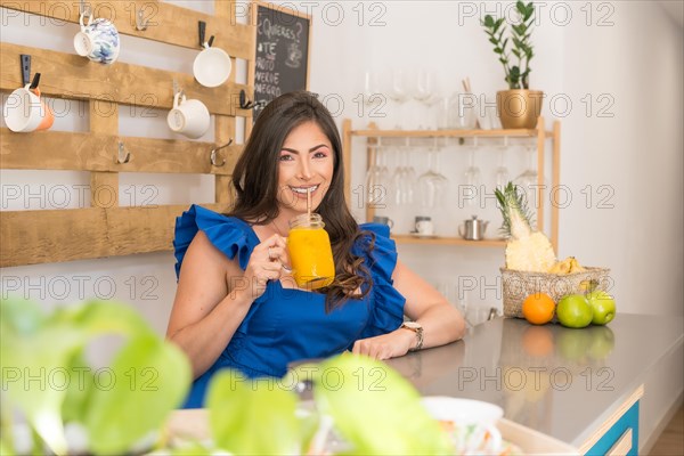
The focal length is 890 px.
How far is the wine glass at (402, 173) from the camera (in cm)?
388.1
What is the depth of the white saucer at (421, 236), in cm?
389.1
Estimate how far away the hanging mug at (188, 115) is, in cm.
298.2
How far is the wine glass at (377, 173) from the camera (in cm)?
398.6
